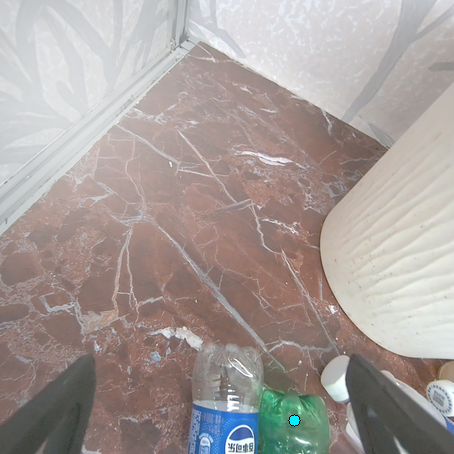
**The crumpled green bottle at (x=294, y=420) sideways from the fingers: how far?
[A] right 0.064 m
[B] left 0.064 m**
A

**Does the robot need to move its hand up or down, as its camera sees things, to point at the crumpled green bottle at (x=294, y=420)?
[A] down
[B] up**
A

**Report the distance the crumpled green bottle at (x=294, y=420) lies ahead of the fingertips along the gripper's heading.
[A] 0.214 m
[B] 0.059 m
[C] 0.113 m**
B

